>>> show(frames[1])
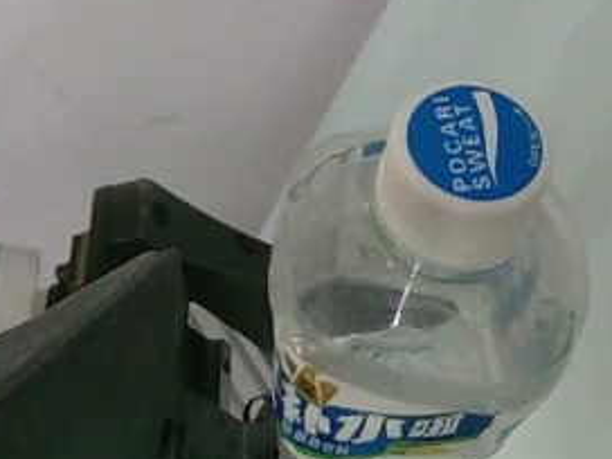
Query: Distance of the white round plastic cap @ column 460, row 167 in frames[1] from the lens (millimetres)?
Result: The depth is 159mm.
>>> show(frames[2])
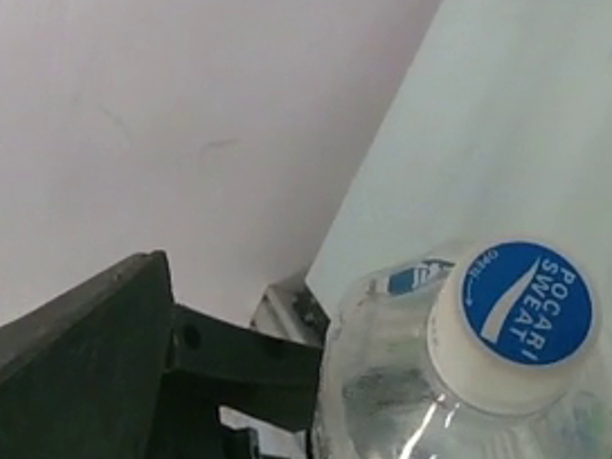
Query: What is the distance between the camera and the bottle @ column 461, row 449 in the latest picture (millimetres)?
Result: About 178mm from the camera.
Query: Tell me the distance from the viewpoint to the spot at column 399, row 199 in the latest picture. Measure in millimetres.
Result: Around 761mm.
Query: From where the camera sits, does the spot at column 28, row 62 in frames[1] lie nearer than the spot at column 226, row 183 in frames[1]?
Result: Yes.
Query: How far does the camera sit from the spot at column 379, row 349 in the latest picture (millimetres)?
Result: Depth: 184mm.
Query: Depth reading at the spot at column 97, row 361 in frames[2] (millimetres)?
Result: Around 121mm.
